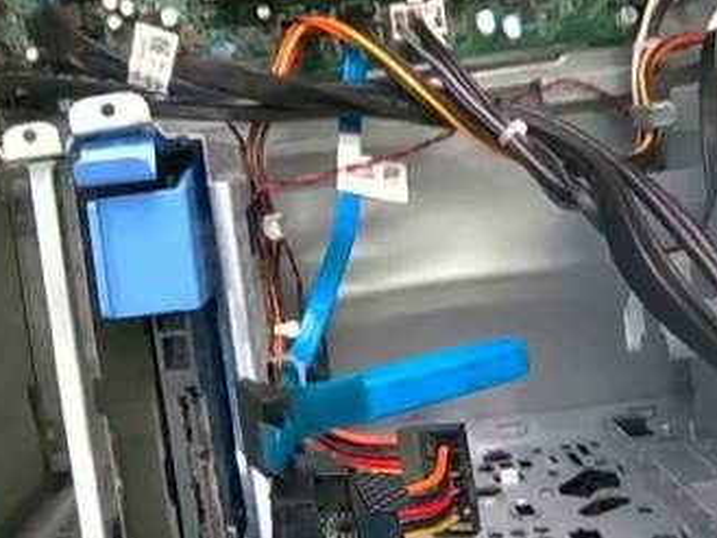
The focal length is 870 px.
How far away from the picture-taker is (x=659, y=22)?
1.021ft

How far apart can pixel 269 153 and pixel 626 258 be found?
0.456ft

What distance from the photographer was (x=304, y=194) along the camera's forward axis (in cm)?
33.6

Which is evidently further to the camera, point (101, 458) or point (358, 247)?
point (358, 247)

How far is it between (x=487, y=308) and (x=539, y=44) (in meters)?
0.103

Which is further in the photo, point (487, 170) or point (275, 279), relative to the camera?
point (487, 170)

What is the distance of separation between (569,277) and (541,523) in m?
0.104

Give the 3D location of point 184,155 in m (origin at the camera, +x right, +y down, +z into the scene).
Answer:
(-0.040, -0.026, 0.197)

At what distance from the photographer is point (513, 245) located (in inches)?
13.64

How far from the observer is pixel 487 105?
266mm

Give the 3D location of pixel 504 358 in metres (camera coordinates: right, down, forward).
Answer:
(0.032, 0.019, 0.197)

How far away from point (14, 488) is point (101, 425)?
0.402ft

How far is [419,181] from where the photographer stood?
13.49 inches

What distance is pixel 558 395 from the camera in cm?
35.3

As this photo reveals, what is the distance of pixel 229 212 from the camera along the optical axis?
194 millimetres

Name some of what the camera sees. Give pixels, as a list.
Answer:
- red-and-yellow disk wire (423, 508)

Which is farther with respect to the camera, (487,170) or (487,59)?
(487,170)

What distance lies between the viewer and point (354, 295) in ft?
1.133
